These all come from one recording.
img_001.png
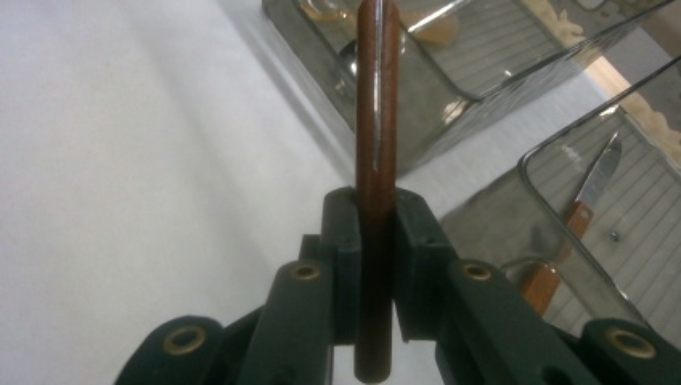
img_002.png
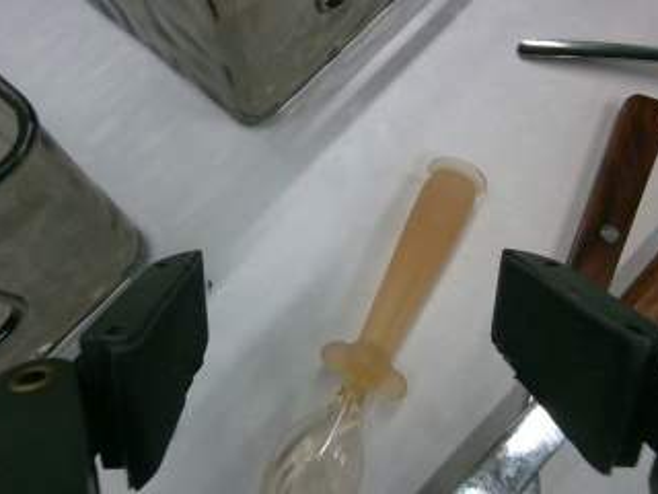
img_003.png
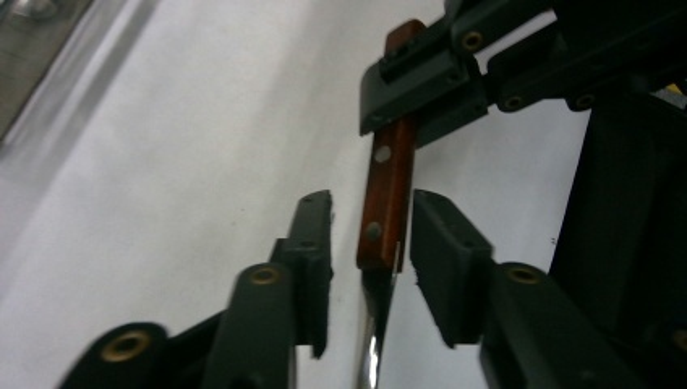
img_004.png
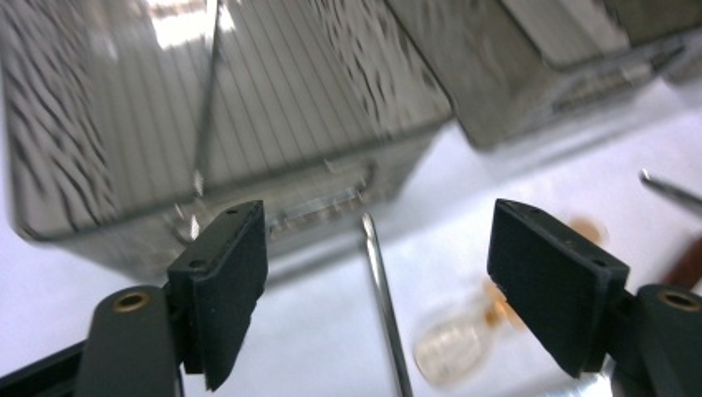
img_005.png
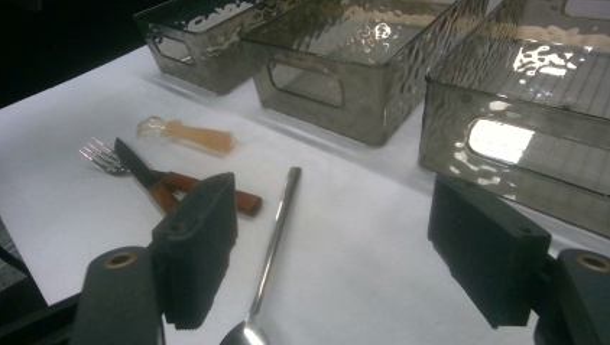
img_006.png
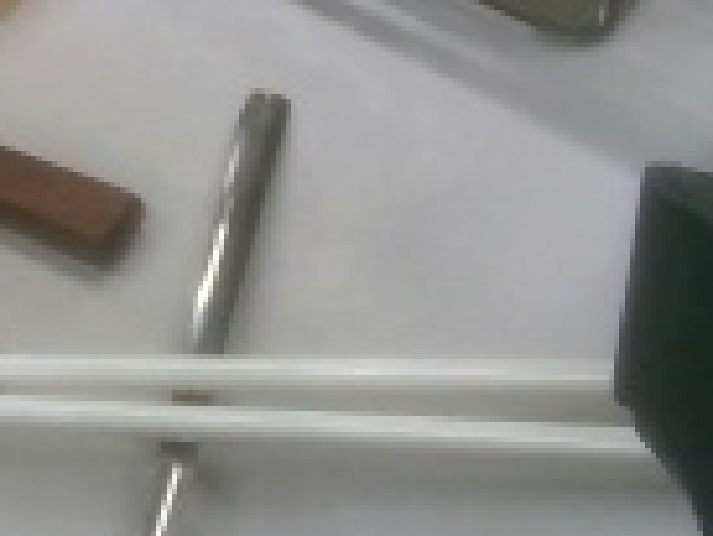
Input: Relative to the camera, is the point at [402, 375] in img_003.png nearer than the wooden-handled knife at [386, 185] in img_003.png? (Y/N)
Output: N
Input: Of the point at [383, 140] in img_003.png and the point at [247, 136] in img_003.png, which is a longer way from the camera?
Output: The point at [247, 136] in img_003.png lies farther out.
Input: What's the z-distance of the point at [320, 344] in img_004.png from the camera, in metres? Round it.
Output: Close to 0.17 metres.
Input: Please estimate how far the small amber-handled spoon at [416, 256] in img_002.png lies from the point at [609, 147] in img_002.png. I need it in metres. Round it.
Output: approx 0.09 metres
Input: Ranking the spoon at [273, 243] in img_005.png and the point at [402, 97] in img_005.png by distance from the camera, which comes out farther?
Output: I think the point at [402, 97] in img_005.png.
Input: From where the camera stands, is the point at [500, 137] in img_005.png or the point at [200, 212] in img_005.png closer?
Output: The point at [200, 212] in img_005.png is nearer the lens.
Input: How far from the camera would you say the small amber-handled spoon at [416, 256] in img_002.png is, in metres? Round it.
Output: Roughly 0.15 metres.
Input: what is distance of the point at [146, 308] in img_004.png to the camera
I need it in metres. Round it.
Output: Somewhere near 0.06 metres.
